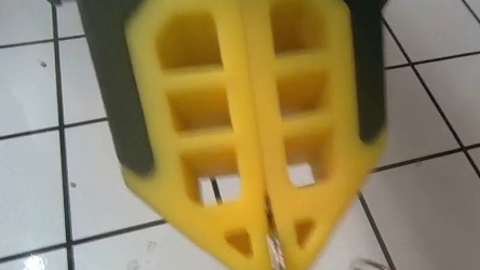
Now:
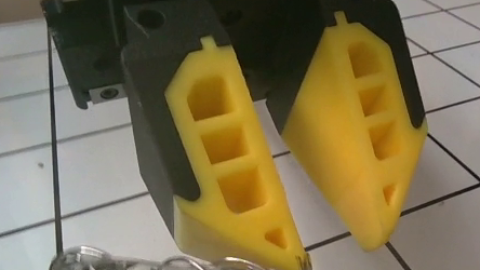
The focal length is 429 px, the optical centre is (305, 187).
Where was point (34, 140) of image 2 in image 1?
[36, 35]
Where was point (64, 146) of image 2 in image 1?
[66, 44]
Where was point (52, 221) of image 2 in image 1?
[56, 129]
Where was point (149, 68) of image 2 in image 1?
moved
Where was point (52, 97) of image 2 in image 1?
out of view
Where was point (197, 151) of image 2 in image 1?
moved
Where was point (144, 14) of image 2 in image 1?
moved
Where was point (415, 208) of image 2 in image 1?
[392, 165]
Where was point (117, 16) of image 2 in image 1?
moved
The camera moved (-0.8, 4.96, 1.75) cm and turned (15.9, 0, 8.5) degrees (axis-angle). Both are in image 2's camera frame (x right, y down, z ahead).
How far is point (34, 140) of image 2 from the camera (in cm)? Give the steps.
In image 1: (36, 35)
Lens distortion: small
Without the rotation = (36, 35) rotated by (-15.9, 0, -8.5) degrees = (38, 198)
Shift in y = 198 - 140 = 58 px
Pixels from centre = 198 - 187 = 11 px
Depth = (focal length * move down - pixels from centre * move ahead) / shift = (429 * 4.96 - 11 * 1.75) / 58 = (2127.84 - 19.25) / 58 = 2108.59 / 58 = 36.4 cm
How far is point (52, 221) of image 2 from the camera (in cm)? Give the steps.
In image 1: (56, 129)
Lens distortion: small
Without the rotation = (56, 129) rotated by (-15.9, 0, -8.5) degrees = (56, 287)
Shift in y = 287 - 221 = 66 px
Pixels from centre = 287 - 187 = 100 px
Depth = (focal length * move down - pixels from centre * move ahead) / shift = (429 * 4.96 - 100 * 1.75) / 66 = (2127.84 - 175) / 66 = 1952.84 / 66 = 29.6 cm
